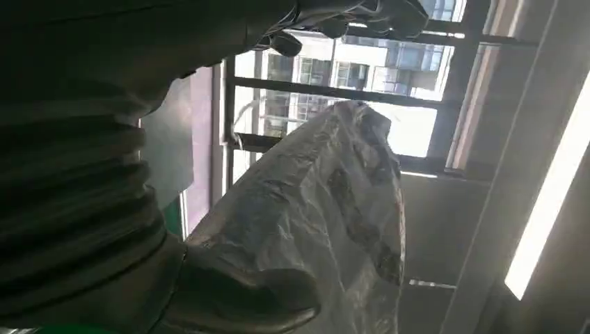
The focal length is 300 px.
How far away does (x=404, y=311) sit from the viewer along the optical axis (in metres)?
3.369

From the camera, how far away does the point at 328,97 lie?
2.857 m

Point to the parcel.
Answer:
(320, 216)
